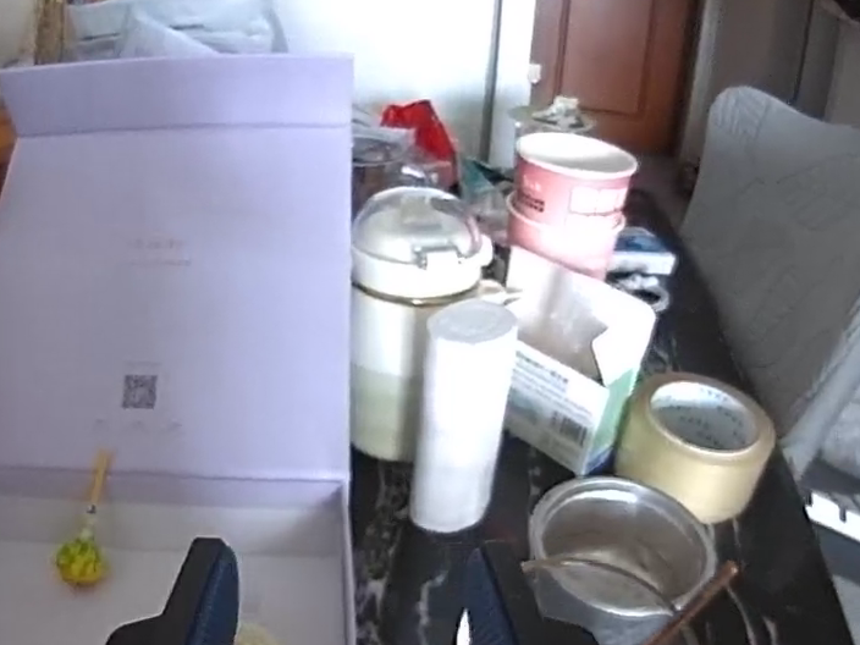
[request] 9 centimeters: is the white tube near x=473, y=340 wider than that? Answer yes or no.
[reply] No.
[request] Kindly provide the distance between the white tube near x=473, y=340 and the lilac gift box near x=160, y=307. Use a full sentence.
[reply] The white tube near x=473, y=340 and the lilac gift box near x=160, y=307 are 17.1 centimeters apart.
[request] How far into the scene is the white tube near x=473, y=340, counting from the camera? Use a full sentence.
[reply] The camera's distance to the white tube near x=473, y=340 comes out to 36.6 centimeters.
